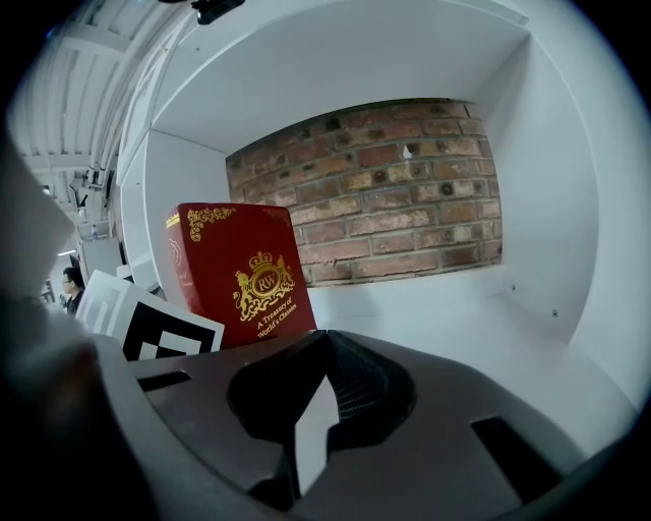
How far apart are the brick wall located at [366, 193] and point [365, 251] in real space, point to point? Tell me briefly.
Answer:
I get 156 millimetres.
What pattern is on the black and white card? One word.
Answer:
Checkered
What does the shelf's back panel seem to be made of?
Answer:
Bricks and mortar
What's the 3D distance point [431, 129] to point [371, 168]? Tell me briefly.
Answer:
Best guess: 210 millimetres.
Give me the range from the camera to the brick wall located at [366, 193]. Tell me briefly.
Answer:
It's about 380 millimetres away.
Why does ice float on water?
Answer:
Ice floats because it is less dense than liquid water.
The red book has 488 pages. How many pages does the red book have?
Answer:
488 pages
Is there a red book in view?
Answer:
Yes, there is.
